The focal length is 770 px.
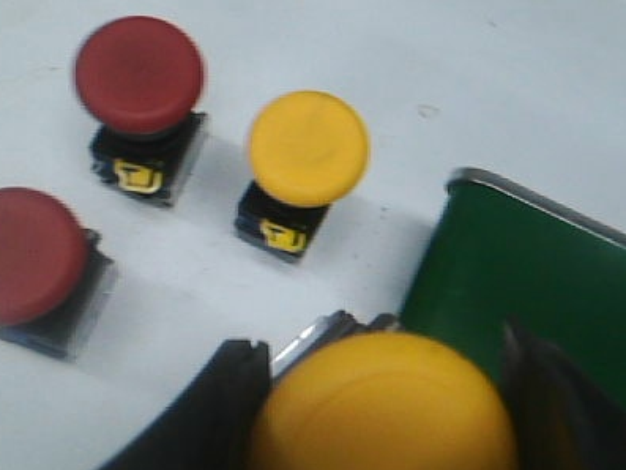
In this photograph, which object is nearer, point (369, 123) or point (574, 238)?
point (574, 238)

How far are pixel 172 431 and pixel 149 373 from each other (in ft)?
0.678

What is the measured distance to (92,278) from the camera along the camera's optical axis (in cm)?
25.9

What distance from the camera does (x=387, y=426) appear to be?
0.097 metres

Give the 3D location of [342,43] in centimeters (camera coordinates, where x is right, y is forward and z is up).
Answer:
(1.3, 33.3, 8.2)

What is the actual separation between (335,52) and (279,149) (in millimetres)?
108

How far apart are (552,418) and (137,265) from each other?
0.230m

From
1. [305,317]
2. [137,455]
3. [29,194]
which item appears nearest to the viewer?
[137,455]

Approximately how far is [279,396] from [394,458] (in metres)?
0.017

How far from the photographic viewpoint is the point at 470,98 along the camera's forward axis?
1.091 feet

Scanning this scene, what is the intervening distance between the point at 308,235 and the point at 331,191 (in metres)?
0.040

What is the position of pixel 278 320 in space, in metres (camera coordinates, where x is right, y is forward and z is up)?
(-0.013, 0.298, -0.033)

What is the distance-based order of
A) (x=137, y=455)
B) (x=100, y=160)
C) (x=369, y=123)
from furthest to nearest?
1. (x=369, y=123)
2. (x=100, y=160)
3. (x=137, y=455)

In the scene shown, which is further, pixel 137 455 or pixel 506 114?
pixel 506 114

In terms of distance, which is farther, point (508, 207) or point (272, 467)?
point (508, 207)

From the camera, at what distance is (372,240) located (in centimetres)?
31.0

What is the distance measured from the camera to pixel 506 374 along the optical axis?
104 millimetres

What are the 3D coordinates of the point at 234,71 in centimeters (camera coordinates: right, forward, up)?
(-3.2, 32.3, 6.7)

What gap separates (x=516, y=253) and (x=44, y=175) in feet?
0.582

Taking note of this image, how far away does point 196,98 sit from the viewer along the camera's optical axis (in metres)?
0.242

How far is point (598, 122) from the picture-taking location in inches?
13.28

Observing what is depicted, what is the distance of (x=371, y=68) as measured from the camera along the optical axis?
331 millimetres

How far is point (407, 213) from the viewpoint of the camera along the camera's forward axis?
0.315 m
